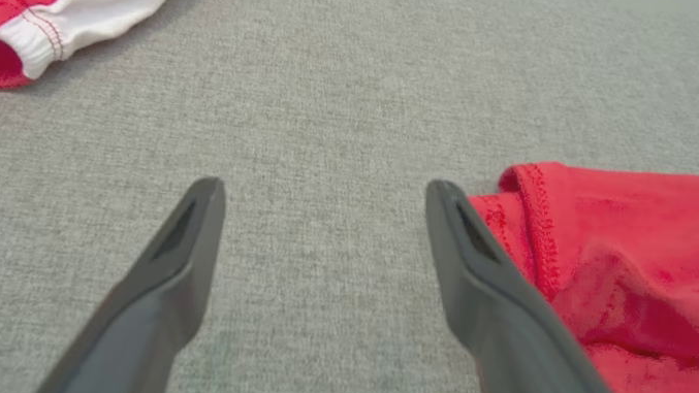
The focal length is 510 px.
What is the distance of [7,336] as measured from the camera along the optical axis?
12.7 cm

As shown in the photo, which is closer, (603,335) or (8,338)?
(8,338)

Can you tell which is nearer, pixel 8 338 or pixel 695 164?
pixel 8 338

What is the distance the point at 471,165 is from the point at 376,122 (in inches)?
1.60

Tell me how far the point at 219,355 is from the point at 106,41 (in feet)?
0.458

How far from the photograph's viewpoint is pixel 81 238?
14.6cm

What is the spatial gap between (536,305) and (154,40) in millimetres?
187

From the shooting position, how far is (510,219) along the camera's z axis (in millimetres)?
174

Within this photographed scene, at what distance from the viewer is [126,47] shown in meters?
0.199

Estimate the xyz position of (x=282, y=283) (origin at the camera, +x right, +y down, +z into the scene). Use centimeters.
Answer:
(-2.0, 2.6, 15.4)

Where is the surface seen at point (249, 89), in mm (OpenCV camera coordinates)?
(-40, -43, 199)

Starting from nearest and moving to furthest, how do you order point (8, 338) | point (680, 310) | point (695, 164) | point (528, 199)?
point (8, 338) → point (680, 310) → point (528, 199) → point (695, 164)

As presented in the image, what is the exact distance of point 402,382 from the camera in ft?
0.480

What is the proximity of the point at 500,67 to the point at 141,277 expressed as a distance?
214mm

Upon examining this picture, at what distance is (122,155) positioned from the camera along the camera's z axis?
167 mm

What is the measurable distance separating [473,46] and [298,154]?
124 millimetres

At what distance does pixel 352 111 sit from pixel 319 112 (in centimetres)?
1.4

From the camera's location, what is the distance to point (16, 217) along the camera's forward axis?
0.145m

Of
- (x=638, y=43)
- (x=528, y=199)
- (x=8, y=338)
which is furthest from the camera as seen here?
(x=638, y=43)

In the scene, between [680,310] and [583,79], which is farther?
[583,79]

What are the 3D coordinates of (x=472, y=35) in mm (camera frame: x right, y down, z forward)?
(64, -84, 263)

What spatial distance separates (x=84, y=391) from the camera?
0.205 ft

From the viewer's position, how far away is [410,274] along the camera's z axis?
6.53 inches
